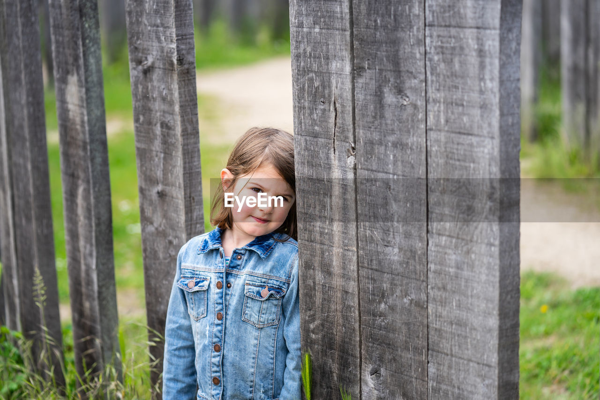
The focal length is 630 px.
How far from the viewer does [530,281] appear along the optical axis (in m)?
4.18

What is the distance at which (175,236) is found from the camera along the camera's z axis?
7.02ft

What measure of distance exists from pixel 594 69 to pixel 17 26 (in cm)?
556

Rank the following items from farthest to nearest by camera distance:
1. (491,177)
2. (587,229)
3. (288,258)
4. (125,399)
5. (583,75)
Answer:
(583,75) → (587,229) → (125,399) → (288,258) → (491,177)

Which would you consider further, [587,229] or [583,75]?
[583,75]

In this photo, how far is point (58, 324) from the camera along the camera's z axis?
2963 millimetres

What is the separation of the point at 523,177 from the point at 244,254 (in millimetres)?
5238

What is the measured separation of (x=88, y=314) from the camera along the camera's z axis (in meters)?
2.57

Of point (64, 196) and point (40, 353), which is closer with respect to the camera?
point (64, 196)

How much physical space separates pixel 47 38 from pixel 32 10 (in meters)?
7.67

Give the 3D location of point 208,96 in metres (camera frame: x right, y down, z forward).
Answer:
(-1.57, -1.77, 10.77)

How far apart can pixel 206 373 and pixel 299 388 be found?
0.95 ft

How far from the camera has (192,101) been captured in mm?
2016

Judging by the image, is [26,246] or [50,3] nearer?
[50,3]

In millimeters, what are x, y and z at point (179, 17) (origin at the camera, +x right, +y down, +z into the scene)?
(-370, -561, 1928)

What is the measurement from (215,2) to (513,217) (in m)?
16.5

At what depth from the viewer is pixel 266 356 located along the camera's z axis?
1.78 metres

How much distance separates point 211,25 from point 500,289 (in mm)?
15871

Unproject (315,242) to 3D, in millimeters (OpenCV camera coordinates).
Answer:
(41, 112, 1645)

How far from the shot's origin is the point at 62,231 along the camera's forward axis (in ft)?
18.4

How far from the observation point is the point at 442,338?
141 centimetres

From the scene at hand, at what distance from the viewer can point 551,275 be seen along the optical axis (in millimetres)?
4301

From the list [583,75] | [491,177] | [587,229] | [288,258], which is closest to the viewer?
[491,177]
